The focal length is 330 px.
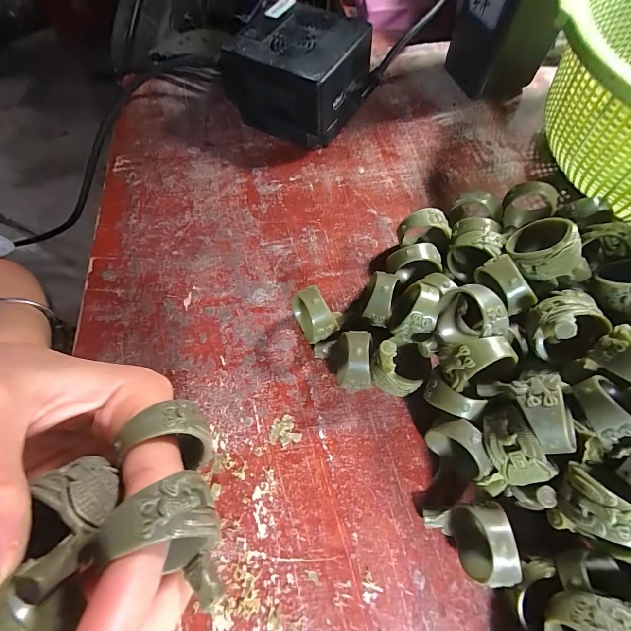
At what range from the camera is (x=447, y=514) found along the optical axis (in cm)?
13.8

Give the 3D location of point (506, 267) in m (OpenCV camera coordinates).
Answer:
(0.083, -0.021, 0.143)

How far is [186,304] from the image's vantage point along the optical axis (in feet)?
0.627

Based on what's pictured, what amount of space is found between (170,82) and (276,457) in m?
0.303

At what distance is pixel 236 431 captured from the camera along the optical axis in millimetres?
162

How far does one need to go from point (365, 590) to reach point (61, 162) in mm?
2119

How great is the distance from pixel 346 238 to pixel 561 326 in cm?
12.3

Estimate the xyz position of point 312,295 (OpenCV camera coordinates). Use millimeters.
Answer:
(-1, -9, 159)

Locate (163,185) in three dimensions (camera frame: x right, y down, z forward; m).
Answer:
(-0.106, -0.090, 0.230)

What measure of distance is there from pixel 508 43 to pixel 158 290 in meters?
0.280

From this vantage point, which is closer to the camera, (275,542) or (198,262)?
(275,542)

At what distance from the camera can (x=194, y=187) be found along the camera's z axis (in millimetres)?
229

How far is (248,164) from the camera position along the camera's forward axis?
0.239m

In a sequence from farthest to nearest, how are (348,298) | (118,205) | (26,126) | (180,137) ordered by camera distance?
1. (26,126)
2. (180,137)
3. (118,205)
4. (348,298)

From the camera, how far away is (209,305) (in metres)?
0.191

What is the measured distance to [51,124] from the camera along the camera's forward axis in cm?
153.7

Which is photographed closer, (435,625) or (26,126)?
(435,625)

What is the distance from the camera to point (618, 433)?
0.379ft

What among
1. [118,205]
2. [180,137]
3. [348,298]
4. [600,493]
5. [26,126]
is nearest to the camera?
[600,493]

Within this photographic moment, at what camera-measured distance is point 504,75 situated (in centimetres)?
24.2

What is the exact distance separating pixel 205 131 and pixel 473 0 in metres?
0.207

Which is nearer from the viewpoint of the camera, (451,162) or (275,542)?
(275,542)

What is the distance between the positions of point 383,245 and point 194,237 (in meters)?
0.120
